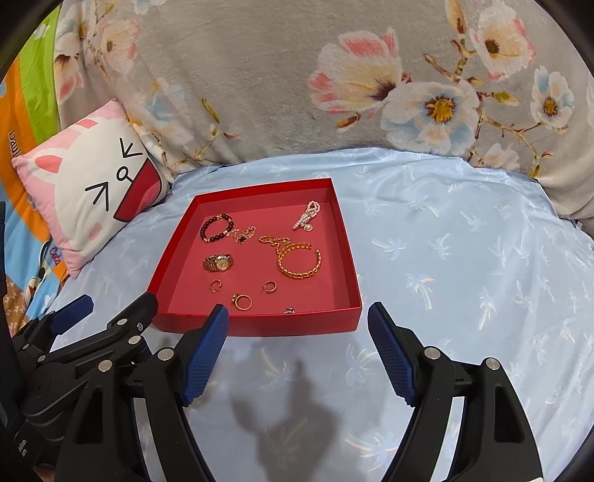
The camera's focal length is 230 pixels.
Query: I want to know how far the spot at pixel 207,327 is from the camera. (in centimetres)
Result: 9.3
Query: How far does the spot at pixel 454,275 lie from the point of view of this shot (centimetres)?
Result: 25.4
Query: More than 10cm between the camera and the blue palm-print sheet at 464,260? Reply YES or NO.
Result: YES.
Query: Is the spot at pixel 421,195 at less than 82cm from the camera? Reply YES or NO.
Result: YES.
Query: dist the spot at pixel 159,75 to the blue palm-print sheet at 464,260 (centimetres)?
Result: 67.0
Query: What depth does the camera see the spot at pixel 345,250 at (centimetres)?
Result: 26.8
